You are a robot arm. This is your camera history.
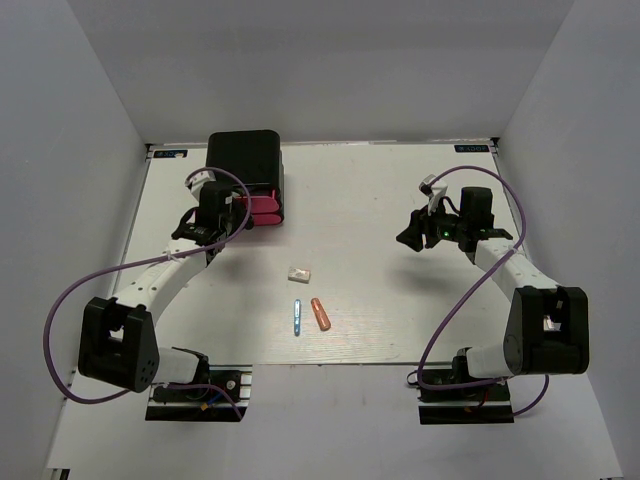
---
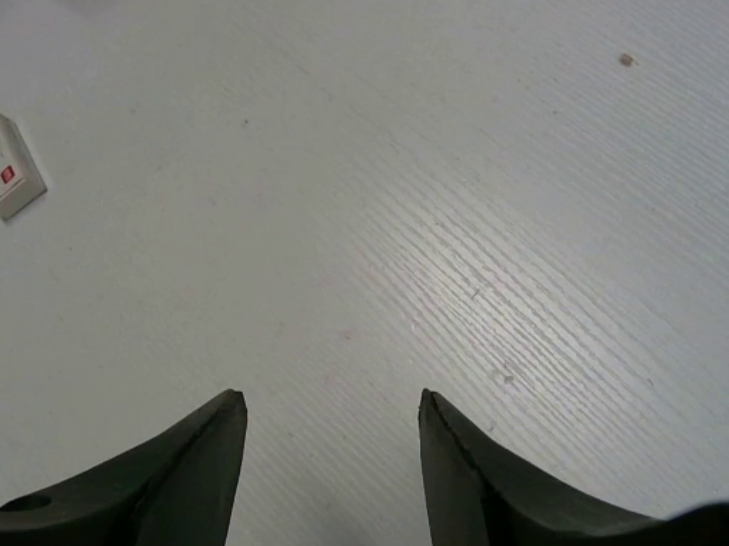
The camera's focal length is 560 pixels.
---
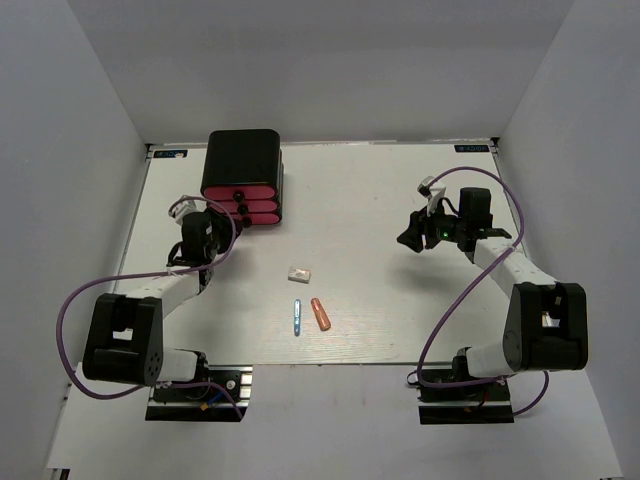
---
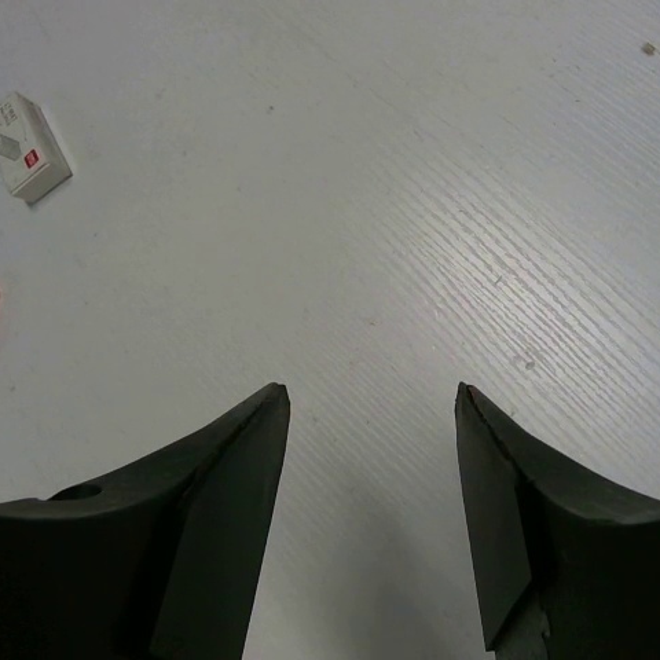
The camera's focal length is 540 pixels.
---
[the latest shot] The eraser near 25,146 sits 27.3 centimeters from the gripper's fingertips.
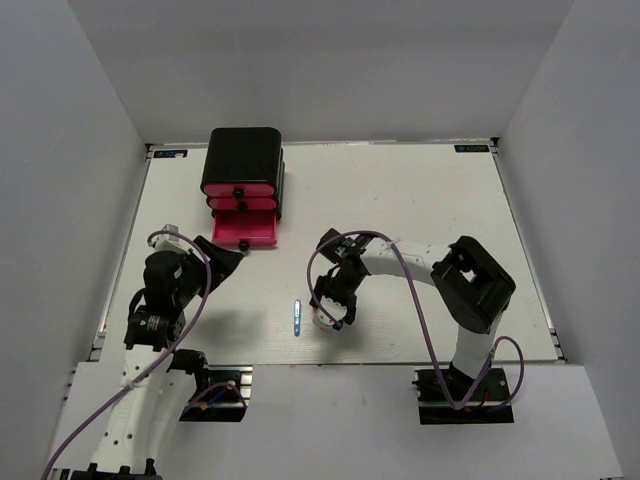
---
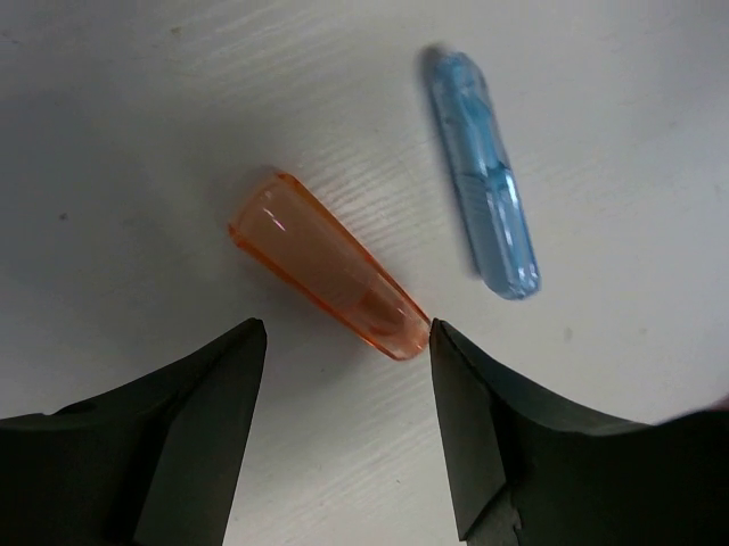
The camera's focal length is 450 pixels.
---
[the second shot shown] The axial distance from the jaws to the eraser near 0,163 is 18.9 centimeters.
